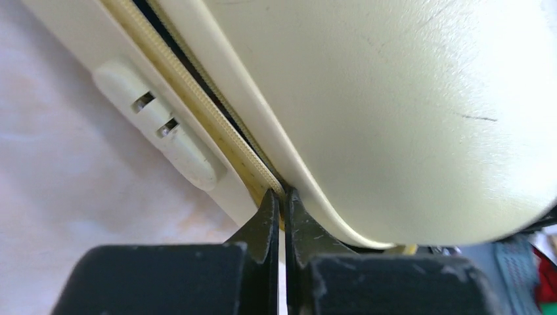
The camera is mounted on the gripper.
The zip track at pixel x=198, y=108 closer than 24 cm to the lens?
yes
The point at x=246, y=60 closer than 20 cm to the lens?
yes
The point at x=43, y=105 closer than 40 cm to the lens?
yes
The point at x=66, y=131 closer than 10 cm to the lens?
no
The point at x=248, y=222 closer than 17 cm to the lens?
yes
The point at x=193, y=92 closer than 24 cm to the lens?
yes
